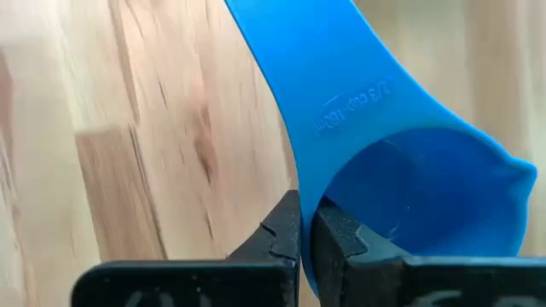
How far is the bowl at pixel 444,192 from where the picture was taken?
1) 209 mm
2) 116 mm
2
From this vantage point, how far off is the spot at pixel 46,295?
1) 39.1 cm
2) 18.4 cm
2
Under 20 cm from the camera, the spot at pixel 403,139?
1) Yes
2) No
1
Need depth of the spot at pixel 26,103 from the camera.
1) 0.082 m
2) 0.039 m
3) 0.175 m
3
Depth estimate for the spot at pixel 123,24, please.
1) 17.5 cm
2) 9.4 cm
1
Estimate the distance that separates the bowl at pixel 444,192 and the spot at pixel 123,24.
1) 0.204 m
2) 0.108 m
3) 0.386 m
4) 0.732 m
1
